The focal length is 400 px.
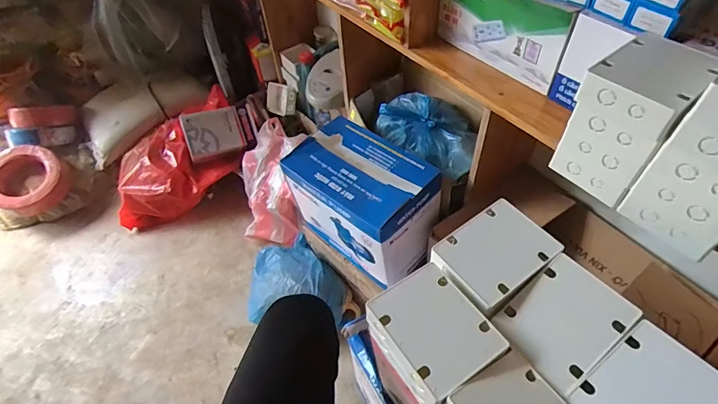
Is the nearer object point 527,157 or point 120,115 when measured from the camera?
point 527,157

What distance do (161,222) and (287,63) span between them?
2.488 ft

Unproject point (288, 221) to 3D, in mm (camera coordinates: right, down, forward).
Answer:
(-216, 59, 1226)

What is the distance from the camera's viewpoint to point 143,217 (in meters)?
1.466

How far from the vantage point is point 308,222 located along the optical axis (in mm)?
1090

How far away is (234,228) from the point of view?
1.390m

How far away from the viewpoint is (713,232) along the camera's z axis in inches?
17.24

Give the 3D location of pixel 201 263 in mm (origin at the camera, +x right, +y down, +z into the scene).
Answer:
(-533, 209, 1361)

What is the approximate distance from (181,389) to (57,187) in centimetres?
94.5

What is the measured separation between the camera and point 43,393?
1167 millimetres

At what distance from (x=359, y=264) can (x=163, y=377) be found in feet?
2.105

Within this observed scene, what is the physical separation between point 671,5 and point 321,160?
65.3 cm

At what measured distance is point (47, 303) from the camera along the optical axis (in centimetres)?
137.0

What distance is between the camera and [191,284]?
1311 mm

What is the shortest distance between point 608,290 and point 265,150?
3.498 feet

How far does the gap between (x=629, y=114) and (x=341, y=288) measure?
31.09 inches

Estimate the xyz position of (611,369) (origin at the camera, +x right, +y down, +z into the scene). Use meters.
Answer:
(0.264, 0.176, 0.416)

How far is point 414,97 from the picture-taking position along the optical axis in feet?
3.380

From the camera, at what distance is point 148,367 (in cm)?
117.3

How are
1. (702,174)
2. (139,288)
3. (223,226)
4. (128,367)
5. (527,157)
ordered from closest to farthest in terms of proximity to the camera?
(702,174)
(527,157)
(128,367)
(139,288)
(223,226)

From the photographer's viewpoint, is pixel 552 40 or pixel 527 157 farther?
pixel 527 157

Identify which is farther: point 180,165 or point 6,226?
point 6,226

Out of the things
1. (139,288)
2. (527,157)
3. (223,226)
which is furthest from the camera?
(223,226)
